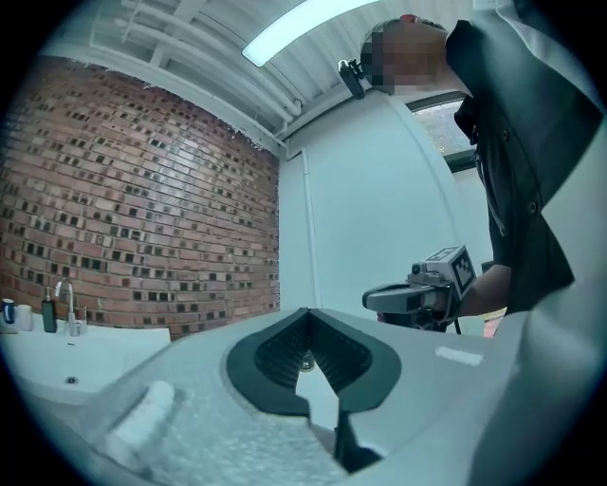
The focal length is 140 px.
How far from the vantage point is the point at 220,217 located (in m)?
0.899

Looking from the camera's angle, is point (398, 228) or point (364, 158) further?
point (364, 158)

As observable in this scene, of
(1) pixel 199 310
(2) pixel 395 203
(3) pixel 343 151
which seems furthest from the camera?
(3) pixel 343 151

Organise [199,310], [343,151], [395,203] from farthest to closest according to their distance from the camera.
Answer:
1. [343,151]
2. [395,203]
3. [199,310]

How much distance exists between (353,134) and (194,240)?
1459 mm

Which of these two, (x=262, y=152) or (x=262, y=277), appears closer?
(x=262, y=277)

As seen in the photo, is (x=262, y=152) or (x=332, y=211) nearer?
(x=332, y=211)

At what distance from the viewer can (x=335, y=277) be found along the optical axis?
3.106 ft

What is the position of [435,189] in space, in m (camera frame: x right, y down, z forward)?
(0.778, -0.308, 0.659)

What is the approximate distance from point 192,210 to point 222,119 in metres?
0.962

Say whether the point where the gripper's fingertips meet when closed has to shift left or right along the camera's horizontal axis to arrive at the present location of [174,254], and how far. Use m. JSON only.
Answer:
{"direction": "left", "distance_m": 0.731}

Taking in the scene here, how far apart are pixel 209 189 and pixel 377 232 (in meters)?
1.159

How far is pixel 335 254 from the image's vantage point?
97.8 cm

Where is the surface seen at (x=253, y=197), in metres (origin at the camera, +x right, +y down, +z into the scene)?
(-0.453, -0.370, 1.170)

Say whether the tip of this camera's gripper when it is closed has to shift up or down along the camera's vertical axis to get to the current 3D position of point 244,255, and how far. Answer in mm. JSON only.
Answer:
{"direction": "down", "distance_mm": 59}

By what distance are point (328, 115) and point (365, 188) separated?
1.075 m

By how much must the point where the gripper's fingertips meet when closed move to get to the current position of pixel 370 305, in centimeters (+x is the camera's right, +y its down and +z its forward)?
(7.6, 3.2, 6.0)

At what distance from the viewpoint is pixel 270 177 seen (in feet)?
4.593

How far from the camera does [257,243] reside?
112.5 centimetres

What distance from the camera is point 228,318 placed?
0.799m

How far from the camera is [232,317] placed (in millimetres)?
827

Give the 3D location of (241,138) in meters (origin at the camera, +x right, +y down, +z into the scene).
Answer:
(-0.626, -0.992, 1.142)

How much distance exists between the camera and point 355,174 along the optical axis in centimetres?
98.9

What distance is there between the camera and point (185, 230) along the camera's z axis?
27.36 inches

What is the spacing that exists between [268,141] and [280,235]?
114.4 cm

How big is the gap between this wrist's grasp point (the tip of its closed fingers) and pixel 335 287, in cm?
88.6

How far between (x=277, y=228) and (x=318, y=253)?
0.515m
